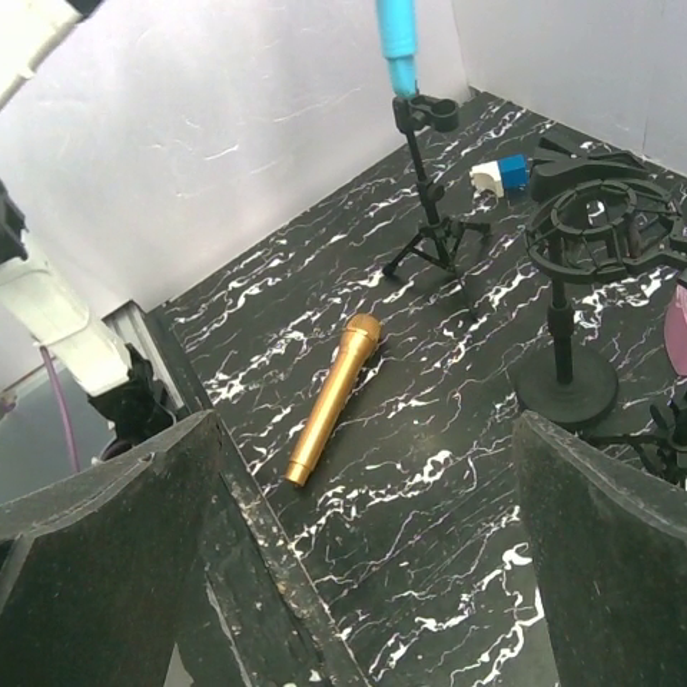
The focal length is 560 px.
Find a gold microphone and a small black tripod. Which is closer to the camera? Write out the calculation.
Gold microphone: pixel (361, 337), depth ≈ 71.4 cm
Small black tripod: pixel (418, 113), depth ≈ 56.2 cm
Depths: 56.2 < 71.4
Answer: small black tripod
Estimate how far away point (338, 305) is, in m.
0.817
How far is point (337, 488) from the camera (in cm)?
64.2
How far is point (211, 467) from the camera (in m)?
0.141
